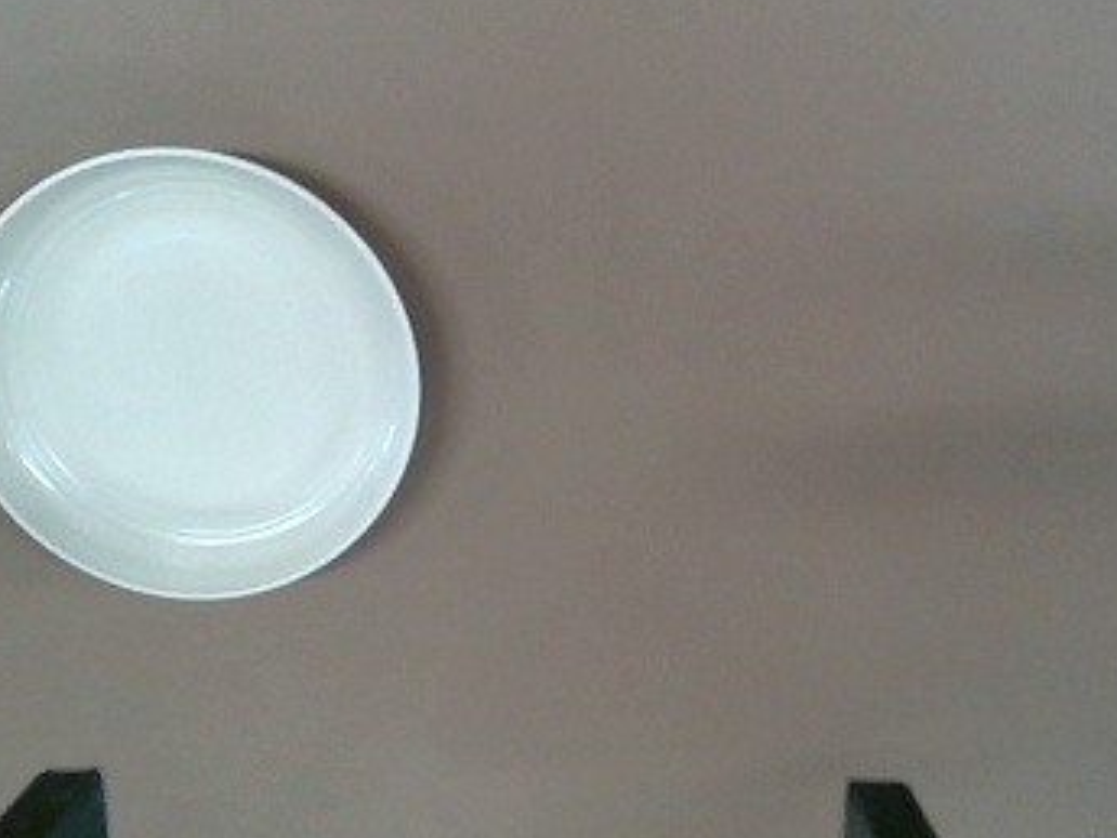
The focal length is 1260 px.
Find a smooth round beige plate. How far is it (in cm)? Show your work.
Position in the image: (183, 375)
Endpoints: (183, 151), (183, 599)
Span in pixels = 599 - 151 = 448 px
True span ≈ 20.0 cm
Distance from the camera = focal length * true span / span in pixels = 1260 * 20.0 / 448 = 56.2 cm
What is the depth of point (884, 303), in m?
0.55
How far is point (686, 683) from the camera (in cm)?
59.6
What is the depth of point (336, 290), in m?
0.53
